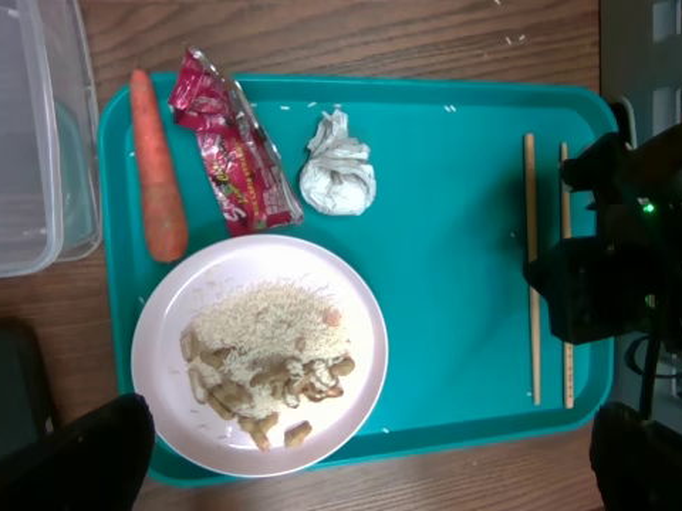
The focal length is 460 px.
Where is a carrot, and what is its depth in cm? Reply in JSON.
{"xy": [162, 200], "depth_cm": 30.9}
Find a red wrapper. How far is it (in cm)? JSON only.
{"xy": [260, 205], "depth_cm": 33.5}
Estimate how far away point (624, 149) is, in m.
0.302
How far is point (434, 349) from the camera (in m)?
0.394
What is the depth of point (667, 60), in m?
0.345
